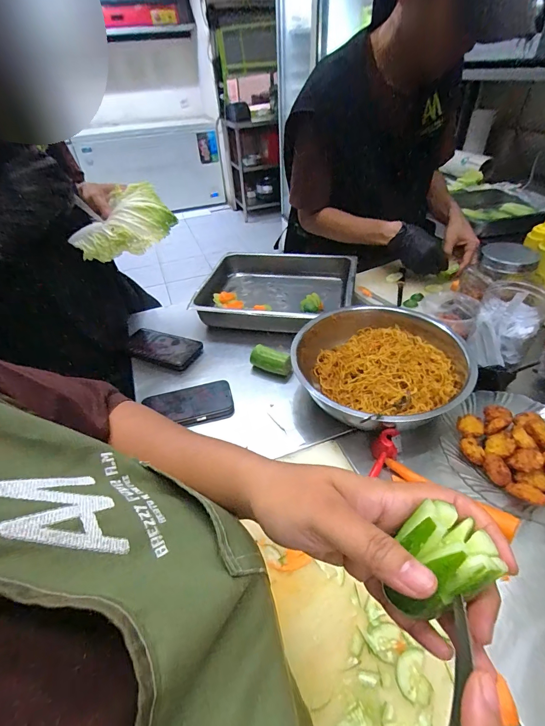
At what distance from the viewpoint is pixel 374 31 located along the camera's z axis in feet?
2.265

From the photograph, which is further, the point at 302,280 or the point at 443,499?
the point at 302,280

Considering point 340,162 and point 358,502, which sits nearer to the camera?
point 358,502

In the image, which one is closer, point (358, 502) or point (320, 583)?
point (358, 502)

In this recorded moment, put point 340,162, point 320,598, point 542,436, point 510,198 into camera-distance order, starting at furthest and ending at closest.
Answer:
point 510,198
point 340,162
point 542,436
point 320,598

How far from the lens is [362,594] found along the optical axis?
0.365m

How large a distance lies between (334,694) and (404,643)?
0.258 ft

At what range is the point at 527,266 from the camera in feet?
2.026

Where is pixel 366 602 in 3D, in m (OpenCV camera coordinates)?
(0.095, 0.244, 0.358)

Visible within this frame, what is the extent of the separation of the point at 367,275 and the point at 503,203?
63.0cm

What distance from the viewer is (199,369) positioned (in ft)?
2.169

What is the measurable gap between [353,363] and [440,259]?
41.7 centimetres

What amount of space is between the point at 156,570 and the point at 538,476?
18.05 inches

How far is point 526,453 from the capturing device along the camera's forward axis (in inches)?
17.44

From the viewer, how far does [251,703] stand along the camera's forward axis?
165 mm

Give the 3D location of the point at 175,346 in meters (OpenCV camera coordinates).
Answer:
(-0.192, -0.033, 0.694)

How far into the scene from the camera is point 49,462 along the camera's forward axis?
179 mm

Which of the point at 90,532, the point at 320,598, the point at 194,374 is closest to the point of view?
the point at 90,532

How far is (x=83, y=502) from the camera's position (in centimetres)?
17.1

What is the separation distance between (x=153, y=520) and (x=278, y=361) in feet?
1.474

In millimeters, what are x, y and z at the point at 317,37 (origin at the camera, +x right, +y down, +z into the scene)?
(237, -1720, 1864)

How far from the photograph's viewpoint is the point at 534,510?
396 millimetres

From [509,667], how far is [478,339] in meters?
0.426
